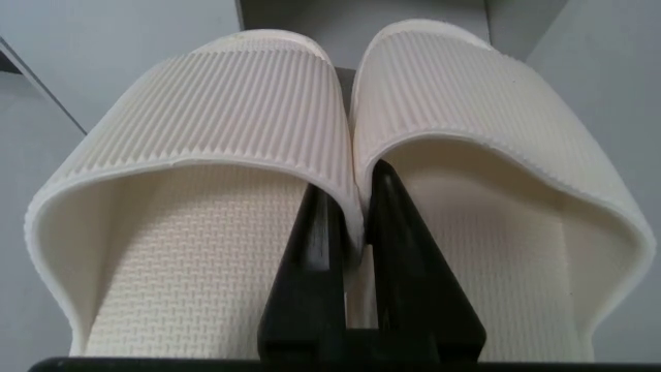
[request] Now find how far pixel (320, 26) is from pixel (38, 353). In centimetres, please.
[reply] In the real scene, pixel (38, 353) and pixel (320, 26) are separated by 60.0 centimetres, point to point.
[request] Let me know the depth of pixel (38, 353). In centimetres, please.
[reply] The camera sees pixel (38, 353) at a depth of 47.9 centimetres.
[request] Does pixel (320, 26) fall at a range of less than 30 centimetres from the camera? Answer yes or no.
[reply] no
